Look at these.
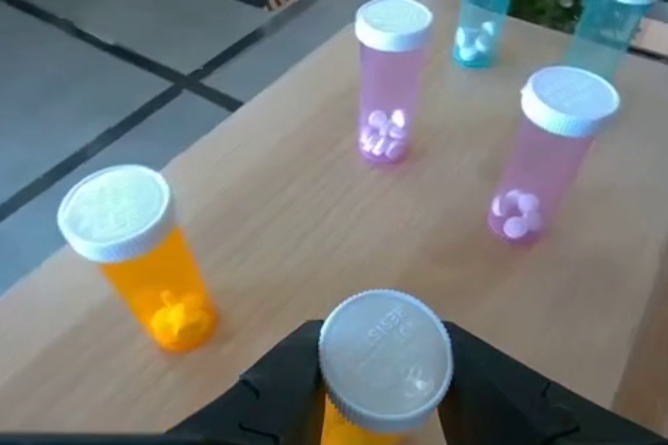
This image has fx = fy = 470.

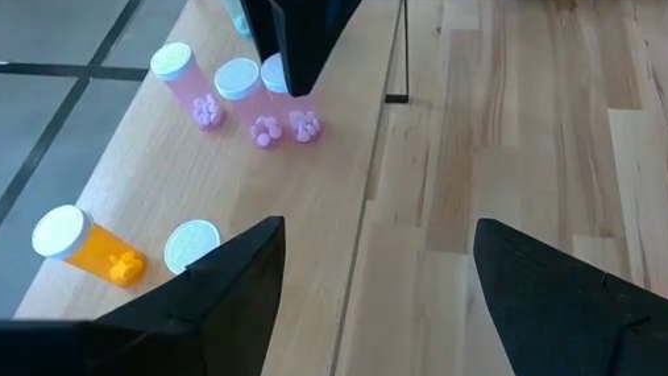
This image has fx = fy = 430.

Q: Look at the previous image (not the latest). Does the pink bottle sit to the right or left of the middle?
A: Right
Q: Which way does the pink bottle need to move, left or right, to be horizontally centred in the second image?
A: Right
